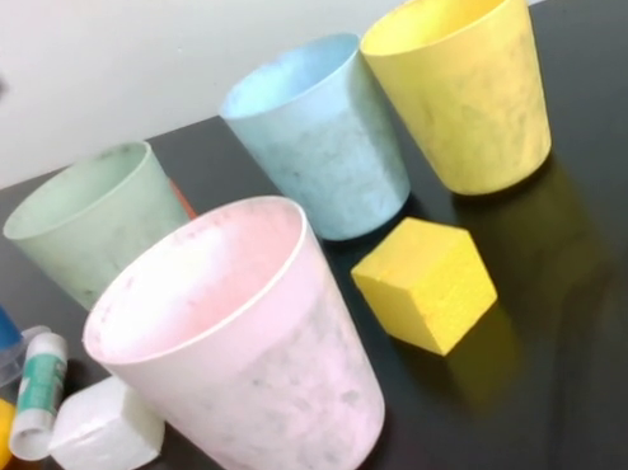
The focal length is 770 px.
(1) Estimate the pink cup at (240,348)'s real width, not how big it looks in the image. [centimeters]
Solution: Looks like 6.7 centimeters.
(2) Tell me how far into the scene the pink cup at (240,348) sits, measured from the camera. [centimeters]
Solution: Roughly 21.3 centimeters from the viewpoint.
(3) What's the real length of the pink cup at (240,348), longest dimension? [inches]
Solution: Looks like 4.1 inches.
